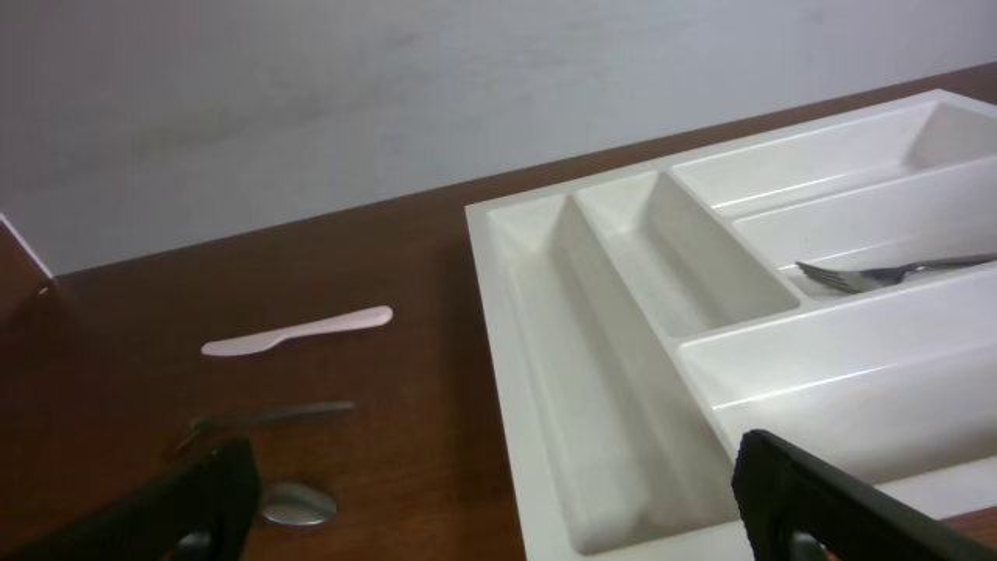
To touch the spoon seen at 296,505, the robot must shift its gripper 113 mm left, 163 mm down and 125 mm forward.
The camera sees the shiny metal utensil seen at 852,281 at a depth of 339 mm.
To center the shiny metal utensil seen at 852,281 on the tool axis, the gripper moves 239 mm right and 77 mm down.
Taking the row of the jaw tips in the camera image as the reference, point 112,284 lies above it.
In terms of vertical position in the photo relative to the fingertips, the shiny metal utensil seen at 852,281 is further up.
